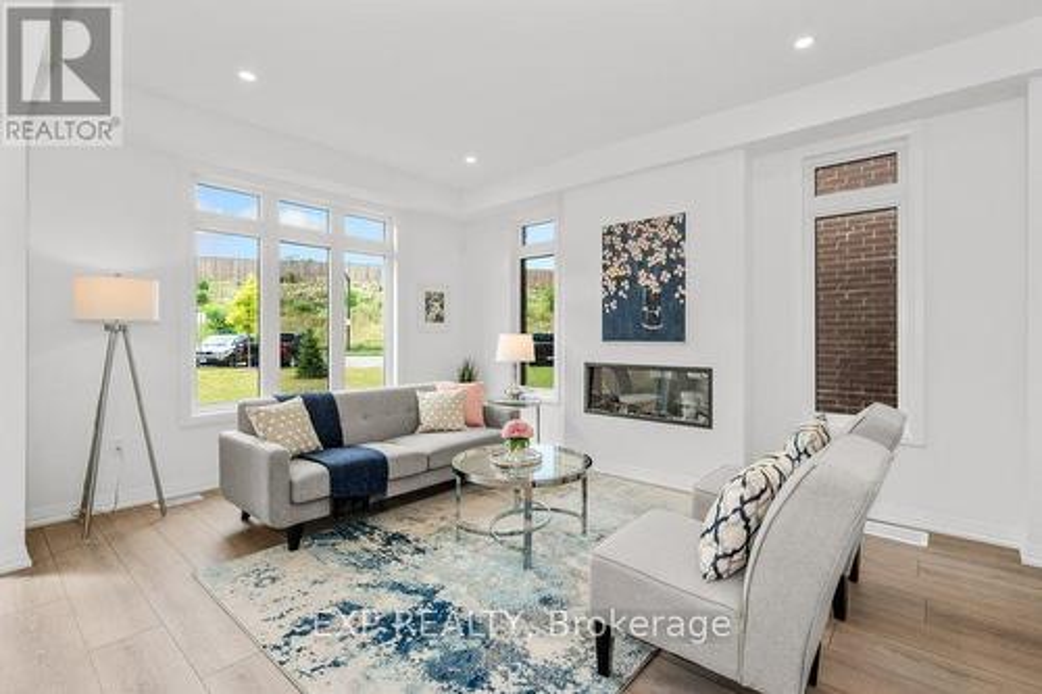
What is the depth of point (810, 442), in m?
2.05
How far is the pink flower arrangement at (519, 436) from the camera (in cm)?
312.5
